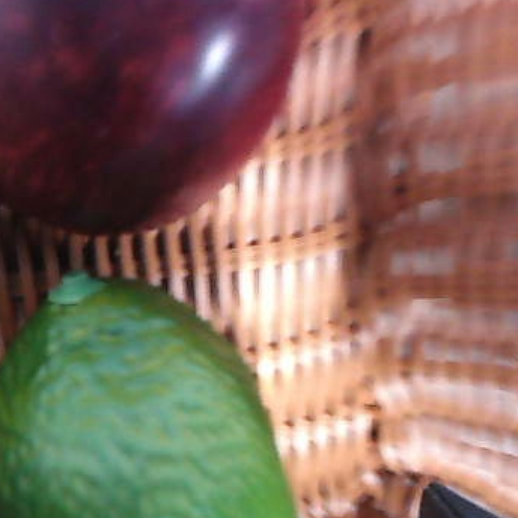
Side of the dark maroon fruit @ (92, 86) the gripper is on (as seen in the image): right
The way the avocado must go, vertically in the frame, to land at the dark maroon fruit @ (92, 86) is up.
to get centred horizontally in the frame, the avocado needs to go right.
